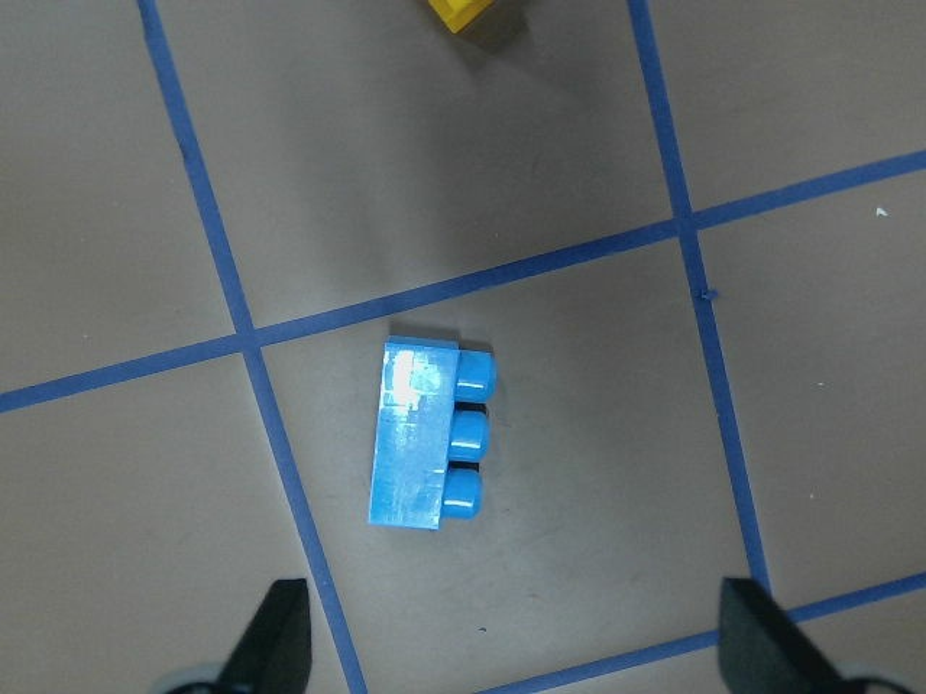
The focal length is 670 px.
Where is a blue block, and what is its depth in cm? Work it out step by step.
Location: (428, 375)
Opposite edges: (424, 528), (442, 341)
Size in pixels = √((442 - 424)² + (528 - 341)²) = 188 px
Physical size ≈ 9.7 cm
Depth = focal length × physical size / size in pixels = 670 × 9.7 / 188 = 34.6 cm
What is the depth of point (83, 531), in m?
0.369
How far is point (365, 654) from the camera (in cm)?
38.5
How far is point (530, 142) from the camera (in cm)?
34.6
